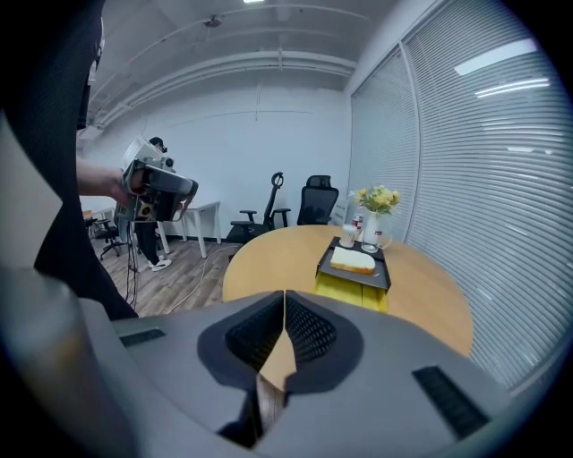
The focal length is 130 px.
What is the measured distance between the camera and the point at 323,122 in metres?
1.663

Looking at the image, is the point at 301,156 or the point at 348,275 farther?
the point at 301,156

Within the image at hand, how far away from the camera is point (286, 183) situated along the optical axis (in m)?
1.939

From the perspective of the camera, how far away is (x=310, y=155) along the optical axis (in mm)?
1812

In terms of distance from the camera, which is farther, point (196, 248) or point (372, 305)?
point (196, 248)

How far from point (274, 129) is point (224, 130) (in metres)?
0.791

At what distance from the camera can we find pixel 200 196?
2005 millimetres

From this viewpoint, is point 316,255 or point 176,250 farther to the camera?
point 176,250

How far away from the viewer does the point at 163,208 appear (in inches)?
7.72

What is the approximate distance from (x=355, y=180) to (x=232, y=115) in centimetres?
205.5

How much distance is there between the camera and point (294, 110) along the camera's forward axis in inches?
64.48

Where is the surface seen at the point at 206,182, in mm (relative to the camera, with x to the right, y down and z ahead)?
(-1314, -697, 1946)

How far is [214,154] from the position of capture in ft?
5.994

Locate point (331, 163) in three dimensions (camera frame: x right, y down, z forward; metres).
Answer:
(0.645, -0.917, 1.821)

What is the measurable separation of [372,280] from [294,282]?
233mm

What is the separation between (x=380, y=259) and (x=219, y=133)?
2469 millimetres

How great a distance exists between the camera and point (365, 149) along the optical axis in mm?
1285

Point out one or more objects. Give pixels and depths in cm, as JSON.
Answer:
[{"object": "drawer", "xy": [348, 291], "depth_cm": 35.9}]
